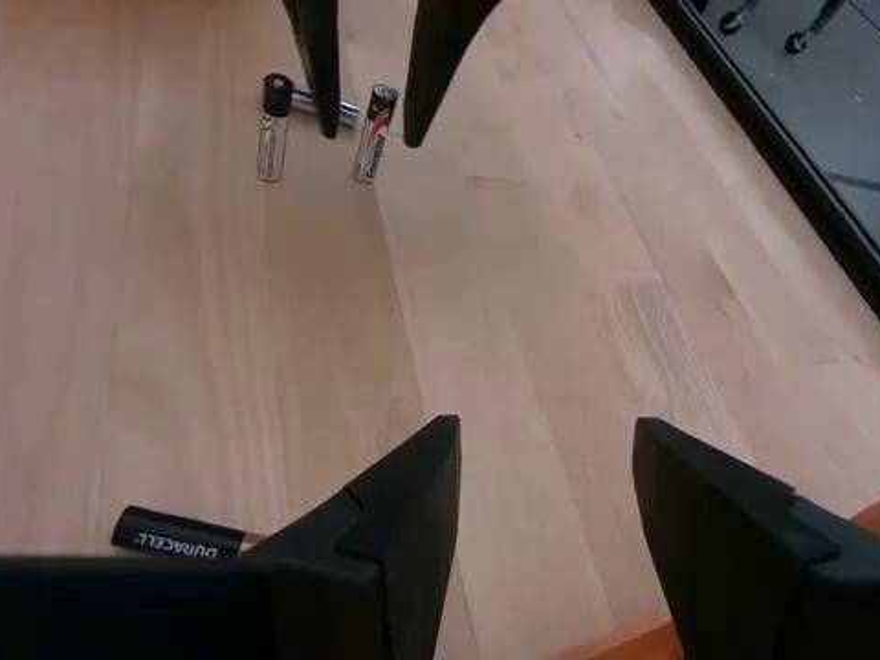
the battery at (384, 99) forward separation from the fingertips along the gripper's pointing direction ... 14.3 cm
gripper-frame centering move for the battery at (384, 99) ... left: 5.3 cm; up: 5.9 cm
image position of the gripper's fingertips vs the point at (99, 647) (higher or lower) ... higher
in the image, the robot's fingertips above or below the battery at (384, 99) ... below
